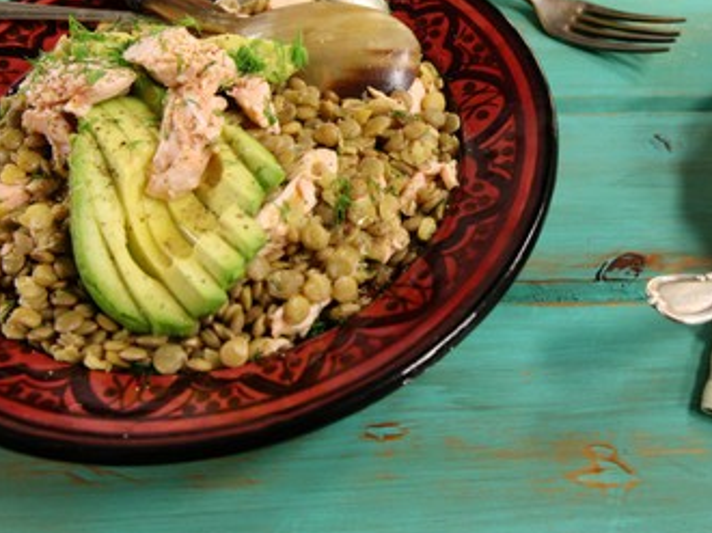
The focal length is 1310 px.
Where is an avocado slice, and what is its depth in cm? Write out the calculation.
Pixel: (145, 210)
Endpoints: (104, 102), (199, 318)
Size in the image = sqrt((199 - 104)^2 + (318 - 102)^2) = 236 px
Real size: about 8.0 cm
Distance = focal length * real size / size in the image = 1310 * 8.0 / 236 = 44.4 cm
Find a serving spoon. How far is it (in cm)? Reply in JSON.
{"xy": [316, 24], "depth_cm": 52.5}
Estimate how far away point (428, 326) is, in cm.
42.7
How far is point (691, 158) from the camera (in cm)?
55.5
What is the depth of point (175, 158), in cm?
45.1
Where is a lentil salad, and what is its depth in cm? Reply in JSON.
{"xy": [277, 285], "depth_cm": 44.3}
